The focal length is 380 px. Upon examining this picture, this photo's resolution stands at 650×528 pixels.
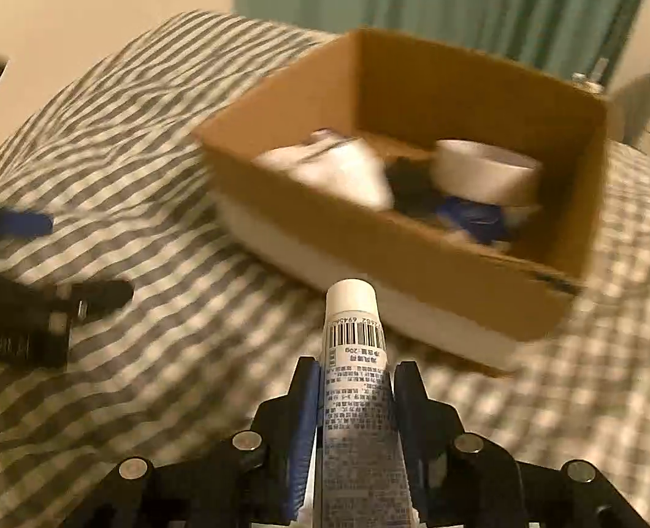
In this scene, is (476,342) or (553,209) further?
(553,209)

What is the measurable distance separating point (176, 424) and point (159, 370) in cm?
3.0

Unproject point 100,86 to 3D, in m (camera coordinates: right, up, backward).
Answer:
(-0.245, 0.189, -0.321)

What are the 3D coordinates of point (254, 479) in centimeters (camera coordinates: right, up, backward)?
(-1.6, -4.5, -7.0)

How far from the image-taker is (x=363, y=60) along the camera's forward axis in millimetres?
283

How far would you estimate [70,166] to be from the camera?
23.7cm

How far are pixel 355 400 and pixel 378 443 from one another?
15mm

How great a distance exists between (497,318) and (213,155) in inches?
6.09

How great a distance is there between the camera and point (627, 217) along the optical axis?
0.791 feet

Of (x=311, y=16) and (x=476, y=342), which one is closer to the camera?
(x=476, y=342)

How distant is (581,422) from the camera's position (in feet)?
0.524

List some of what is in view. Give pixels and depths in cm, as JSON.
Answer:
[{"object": "cardboard box", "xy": [420, 242], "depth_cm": 14.1}, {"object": "white tube", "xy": [360, 432], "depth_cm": 9.6}]

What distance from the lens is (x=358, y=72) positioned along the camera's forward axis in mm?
293

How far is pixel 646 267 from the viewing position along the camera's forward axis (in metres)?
0.209

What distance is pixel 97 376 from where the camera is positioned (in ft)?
0.533

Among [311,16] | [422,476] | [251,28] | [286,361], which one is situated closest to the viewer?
[422,476]

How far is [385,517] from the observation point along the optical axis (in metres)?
0.077

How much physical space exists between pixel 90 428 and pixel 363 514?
0.138 m
